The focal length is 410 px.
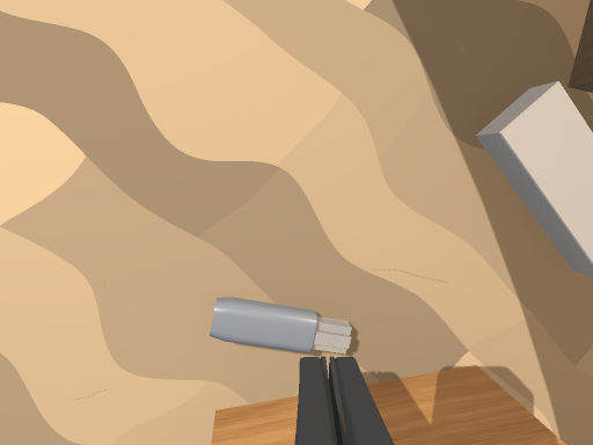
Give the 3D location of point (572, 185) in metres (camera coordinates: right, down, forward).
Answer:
(0.109, -0.014, 0.161)

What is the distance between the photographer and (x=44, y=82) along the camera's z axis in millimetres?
149

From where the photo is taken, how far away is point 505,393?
16.5 centimetres

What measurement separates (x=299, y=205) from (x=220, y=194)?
32mm

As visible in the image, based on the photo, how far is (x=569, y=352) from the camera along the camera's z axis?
193mm

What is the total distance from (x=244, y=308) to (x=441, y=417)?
0.09m

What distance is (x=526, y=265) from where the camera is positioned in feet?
0.60

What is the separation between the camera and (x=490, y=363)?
0.618 feet

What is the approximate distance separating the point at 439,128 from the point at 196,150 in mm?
99

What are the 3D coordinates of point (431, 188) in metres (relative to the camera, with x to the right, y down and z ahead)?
(0.057, -0.014, 0.173)

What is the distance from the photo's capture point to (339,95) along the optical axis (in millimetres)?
162

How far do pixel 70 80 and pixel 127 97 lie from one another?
21 millimetres

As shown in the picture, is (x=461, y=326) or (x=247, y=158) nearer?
(x=247, y=158)

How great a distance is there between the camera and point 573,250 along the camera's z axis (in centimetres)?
17.2

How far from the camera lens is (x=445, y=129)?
0.556 feet
